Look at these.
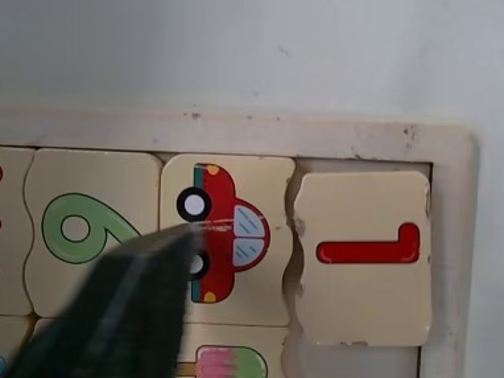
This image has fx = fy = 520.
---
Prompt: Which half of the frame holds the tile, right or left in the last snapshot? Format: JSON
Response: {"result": "right"}

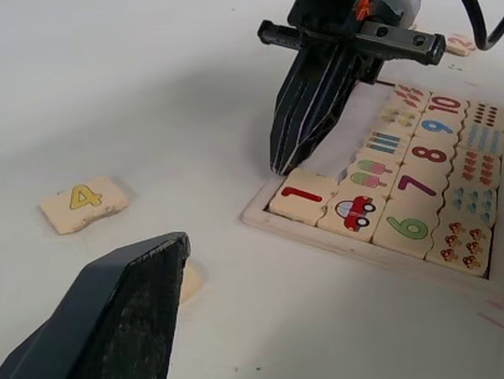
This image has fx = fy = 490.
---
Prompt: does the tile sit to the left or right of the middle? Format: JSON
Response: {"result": "left"}

